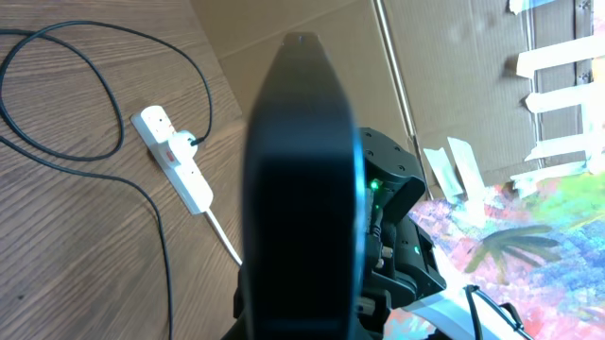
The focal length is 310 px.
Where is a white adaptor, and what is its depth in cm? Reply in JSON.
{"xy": [168, 143], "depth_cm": 49.6}
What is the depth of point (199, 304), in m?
0.530
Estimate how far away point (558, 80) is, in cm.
73.4
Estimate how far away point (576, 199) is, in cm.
87.5
